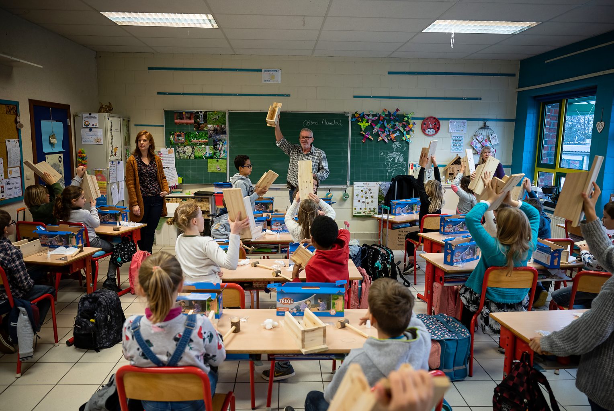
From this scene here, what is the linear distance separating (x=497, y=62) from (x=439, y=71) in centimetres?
105

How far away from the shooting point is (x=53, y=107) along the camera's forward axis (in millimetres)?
5703

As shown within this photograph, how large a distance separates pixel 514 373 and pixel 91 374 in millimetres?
2899

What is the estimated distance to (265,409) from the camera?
2668mm

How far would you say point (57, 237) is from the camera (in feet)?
12.9

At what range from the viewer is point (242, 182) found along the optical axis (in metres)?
5.01

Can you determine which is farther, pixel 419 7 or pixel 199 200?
pixel 199 200

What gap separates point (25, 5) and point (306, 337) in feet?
15.9

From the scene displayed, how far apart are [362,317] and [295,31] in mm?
4261

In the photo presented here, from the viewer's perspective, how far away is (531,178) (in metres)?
7.17

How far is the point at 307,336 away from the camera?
2055mm

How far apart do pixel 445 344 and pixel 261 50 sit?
5.31 meters

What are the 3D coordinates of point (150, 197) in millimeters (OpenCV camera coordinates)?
(-2009, -106, 5195)

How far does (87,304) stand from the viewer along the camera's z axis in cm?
339

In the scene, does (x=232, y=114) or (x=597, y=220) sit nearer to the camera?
(x=597, y=220)

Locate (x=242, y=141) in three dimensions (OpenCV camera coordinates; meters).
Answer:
(-1.12, -1.11, 7.04)

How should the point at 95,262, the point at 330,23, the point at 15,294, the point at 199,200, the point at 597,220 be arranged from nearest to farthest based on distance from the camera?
the point at 597,220 → the point at 15,294 → the point at 95,262 → the point at 330,23 → the point at 199,200

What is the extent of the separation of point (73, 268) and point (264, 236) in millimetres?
1874

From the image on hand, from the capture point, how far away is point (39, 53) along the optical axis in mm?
5383

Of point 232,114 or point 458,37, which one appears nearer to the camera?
point 458,37

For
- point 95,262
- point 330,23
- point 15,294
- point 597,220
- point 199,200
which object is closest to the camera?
point 597,220

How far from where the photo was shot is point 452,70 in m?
7.10

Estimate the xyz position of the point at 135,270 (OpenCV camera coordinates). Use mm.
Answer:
(-1367, 516, 3221)
